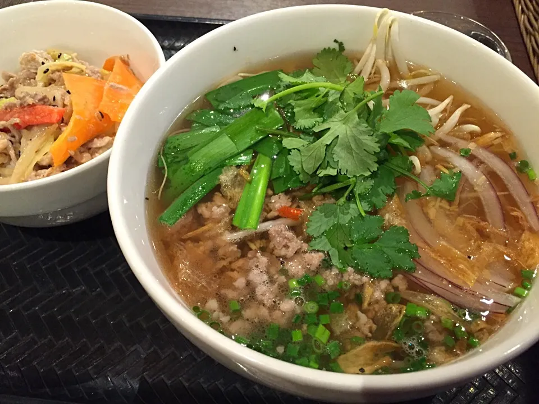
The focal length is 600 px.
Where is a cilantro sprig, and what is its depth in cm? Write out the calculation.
Location: (360, 240)
Opposite edges: (309, 219), (415, 266)
Apparent size = sqrt((415 - 309)**2 + (266 - 219)**2) = 116 px
Actual size ~ 4.6 cm
Distance from the camera = focal length * actual size / apparent size = 600 * 4.6 / 116 = 23.8 cm
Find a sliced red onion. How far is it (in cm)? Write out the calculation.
Location: (460, 296)
Opposite edges: (406, 274), (504, 312)
Apparent size = sqrt((504 - 406)**2 + (312 - 274)**2) = 105 px
Actual size ~ 4.1 cm
Distance from the camera = focal length * actual size / apparent size = 600 * 4.1 / 105 = 23.4 cm
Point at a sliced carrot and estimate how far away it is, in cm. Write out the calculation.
Location: (81, 116)
Opposite edges: (63, 163), (93, 78)
Apparent size = sqrt((93 - 63)**2 + (163 - 78)**2) = 90 px
Actual size ~ 4.2 cm
Distance from the camera = focal length * actual size / apparent size = 600 * 4.2 / 90 = 28.0 cm
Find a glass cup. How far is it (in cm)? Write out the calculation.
Location: (467, 30)
Opposite edges: (414, 12), (510, 55)
Apparent size = sqrt((510 - 414)**2 + (55 - 12)**2) = 105 px
Actual size ~ 5.9 cm
Distance from the camera = focal length * actual size / apparent size = 600 * 5.9 / 105 = 33.7 cm
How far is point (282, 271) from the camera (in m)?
0.244
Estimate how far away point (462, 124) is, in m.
0.277
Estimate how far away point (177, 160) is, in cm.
26.3
